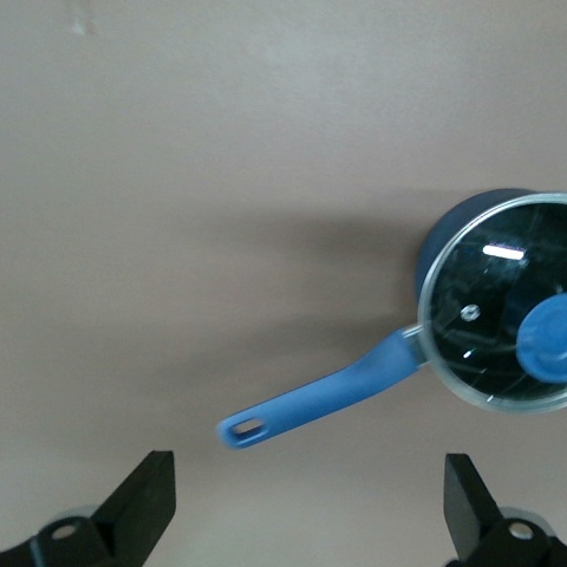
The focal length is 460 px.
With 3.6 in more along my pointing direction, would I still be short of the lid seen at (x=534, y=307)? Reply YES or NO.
YES
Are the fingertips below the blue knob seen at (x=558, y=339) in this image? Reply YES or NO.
YES
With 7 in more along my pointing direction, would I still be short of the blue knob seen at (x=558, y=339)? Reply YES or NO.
NO
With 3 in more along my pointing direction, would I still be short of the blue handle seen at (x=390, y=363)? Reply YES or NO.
YES
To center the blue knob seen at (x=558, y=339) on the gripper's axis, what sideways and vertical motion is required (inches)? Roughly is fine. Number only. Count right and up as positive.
(+6, +1)
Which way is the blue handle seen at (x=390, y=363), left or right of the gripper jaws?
right
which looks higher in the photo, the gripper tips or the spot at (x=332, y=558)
the gripper tips
